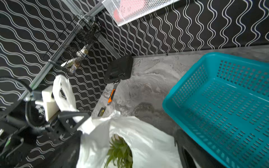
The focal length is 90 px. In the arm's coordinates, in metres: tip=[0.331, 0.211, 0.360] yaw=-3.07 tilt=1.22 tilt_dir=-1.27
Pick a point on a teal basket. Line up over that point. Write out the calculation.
Teal basket: pixel (225, 109)
Spot straight below the gripper: (185, 157)
Gap right in the picture ~ 0.170 m
Gap up in the picture ~ 0.120 m
Picture right, in the arm's axes = (cos(yaw), sin(yaw)) = (cos(-3.07), sin(-3.07)) = (-0.997, -0.072)
Picture up, in the arm's axes = (-sin(yaw), cos(yaw)) = (0.072, -0.997)
Move = gap right * picture right + gap up * picture up = 0.170 * (-0.997, -0.072) + 0.120 * (0.072, -0.997) = (-0.161, -0.132) m
Goal = tip + move = (0.331, 0.211) + (-0.161, -0.132) = (0.170, 0.079) m
Distance to move = sqrt((-0.161)**2 + (-0.132)**2) = 0.208 m
Lined up before moving (within 0.02 m)? 0.208 >= 0.02, so no
